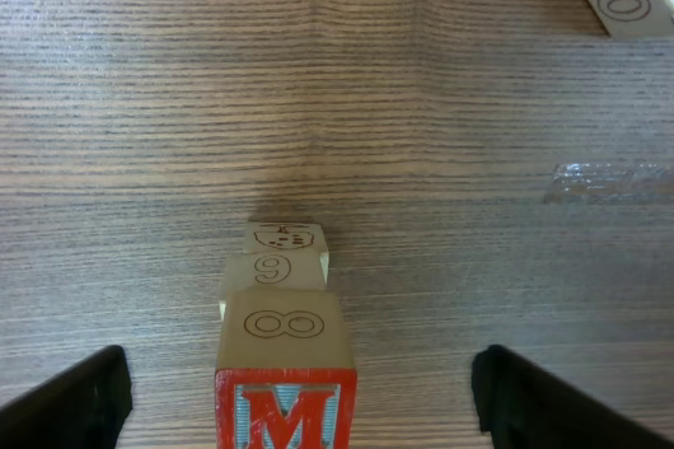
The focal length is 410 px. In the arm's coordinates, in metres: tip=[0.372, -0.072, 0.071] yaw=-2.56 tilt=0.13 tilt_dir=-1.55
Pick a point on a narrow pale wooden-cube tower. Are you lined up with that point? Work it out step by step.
Narrow pale wooden-cube tower: at (286, 368)
Going straight down, the gripper lands at: (304, 367)
Gap right in the image ≈ -0.005 m
Gap up in the image ≈ 0.006 m
Image right, in the arm's axes = (cos(yaw), sin(yaw)) = (cos(-2.56), sin(-2.56)) = (-0.836, -0.549)
Image up, in the arm's axes = (-sin(yaw), cos(yaw)) = (0.549, -0.836)
Move = gap right × image right + gap up × image up = -0.005 × (-0.836, -0.549) + 0.006 × (0.549, -0.836) = (0.007, -0.002) m
Goal = tip + move = (0.372, -0.072) + (0.007, -0.002) = (0.379, -0.074) m
Distance to move = √(0.007² + (-0.002)²) = 0.007 m
Lined up (within 0.02 m)? 0.007 < 0.02, so yes
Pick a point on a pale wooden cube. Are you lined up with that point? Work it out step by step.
Pale wooden cube: at (272, 237)
Going straight down, the gripper lands at: (304, 367)
Gap right in the image ≈ -0.008 m
Gap up in the image ≈ 0.005 m
Image right, in the arm's axes = (cos(yaw), sin(yaw)) = (cos(-2.56), sin(-2.56)) = (-0.836, -0.549)
Image up, in the arm's axes = (-sin(yaw), cos(yaw)) = (0.549, -0.836)
Move = gap right × image right + gap up × image up = -0.008 × (-0.836, -0.549) + 0.005 × (0.549, -0.836) = (0.009, 0.000) m
Goal = tip + move = (0.372, -0.072) + (0.009, 0.000) = (0.381, -0.072) m
Distance to move = √(0.009² + 0.000²) = 0.009 m
Lined up (within 0.02 m)? 0.009 < 0.02, so yes
